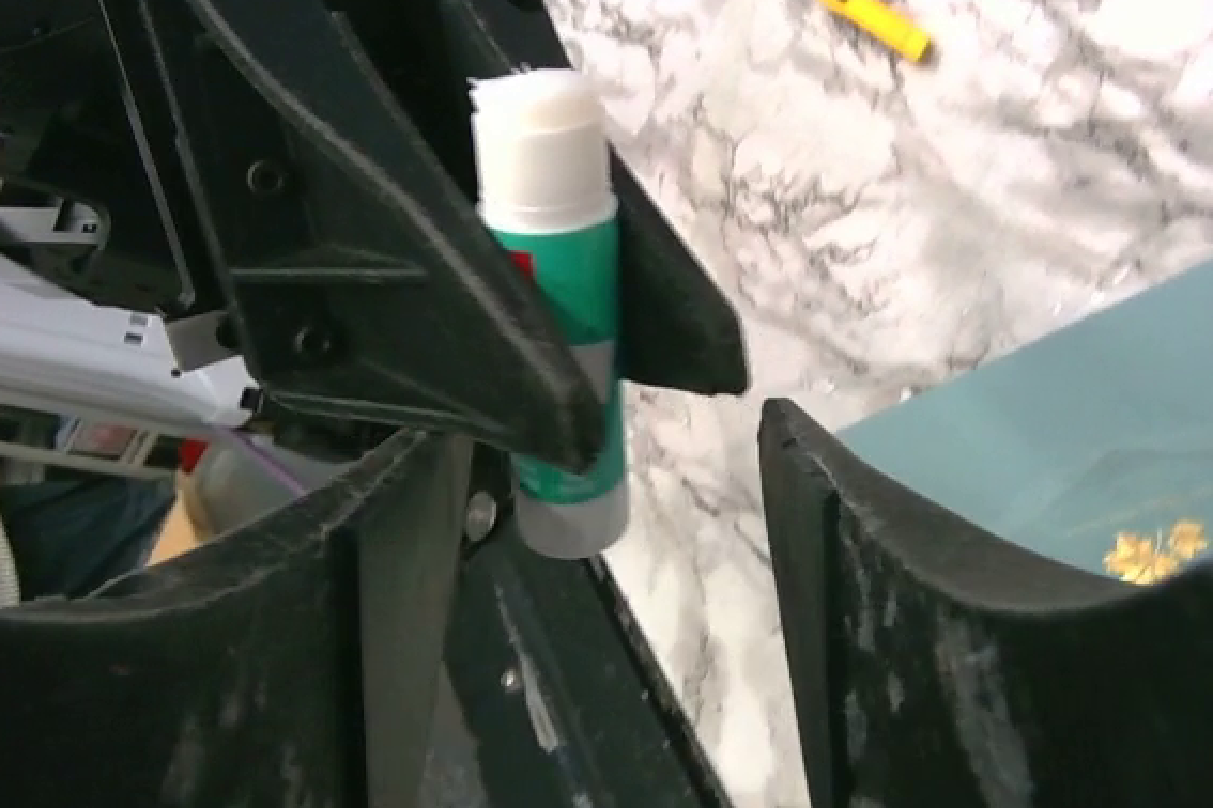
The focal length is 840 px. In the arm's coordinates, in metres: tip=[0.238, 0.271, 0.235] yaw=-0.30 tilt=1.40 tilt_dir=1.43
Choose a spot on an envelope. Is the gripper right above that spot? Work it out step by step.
Envelope: at (1175, 407)
Where the gripper would land: (613, 417)
Offset right in the image ≈ 0.051 m
Offset up in the image ≈ 0.048 m
Image right, in the arm's axes = (cos(yaw), sin(yaw)) = (cos(-0.30), sin(-0.30)) = (0.955, -0.296)
Image up, in the arm's axes = (-sin(yaw), cos(yaw)) = (0.296, 0.955)
Move = offset right × image right + offset up × image up = 0.051 × (0.955, -0.296) + 0.048 × (0.296, 0.955) = (0.063, 0.031) m
Target = tip + move = (0.238, 0.271) + (0.063, 0.031) = (0.301, 0.302) m
Length of the move = √(0.063² + 0.031²) = 0.070 m
Lined up (within 0.02 m)? 0.070 ≥ 0.02, so no
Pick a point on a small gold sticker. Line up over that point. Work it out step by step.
Small gold sticker: at (1154, 550)
Where the gripper would land: (613, 417)
Offset right in the image ≈ 0.032 m
Offset up in the image ≈ 0.002 m
Image right, in the arm's axes = (cos(yaw), sin(yaw)) = (cos(-0.30), sin(-0.30)) = (0.955, -0.296)
Image up, in the arm's axes = (-sin(yaw), cos(yaw)) = (0.296, 0.955)
Move = offset right × image right + offset up × image up = 0.032 × (0.955, -0.296) + 0.002 × (0.296, 0.955) = (0.031, -0.008) m
Target = tip + move = (0.238, 0.271) + (0.031, -0.008) = (0.269, 0.263) m
Length of the move = √(0.031² + (-0.008)²) = 0.032 m
Lined up already (within 0.02 m)? 0.032 ≥ 0.02, so no
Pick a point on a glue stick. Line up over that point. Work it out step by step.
Glue stick: at (578, 276)
Where the gripper would land: (613, 417)
Offset right in the image ≈ 0.026 m, ignoring height (the point only appears left of the landing spot because of the viewpoint)
Offset up in the image ≈ 0.005 m
Image right, in the arm's axes = (cos(yaw), sin(yaw)) = (cos(-0.30), sin(-0.30)) = (0.955, -0.296)
Image up, in the arm's axes = (-sin(yaw), cos(yaw)) = (0.296, 0.955)
Move = offset right × image right + offset up × image up = 0.026 × (0.955, -0.296) + 0.005 × (0.296, 0.955) = (0.026, -0.003) m
Target = tip + move = (0.238, 0.271) + (0.026, -0.003) = (0.264, 0.268) m
Length of the move = √(0.026² + (-0.003)²) = 0.026 m
Lined up already (within 0.02 m)? 0.026 ≥ 0.02, so no
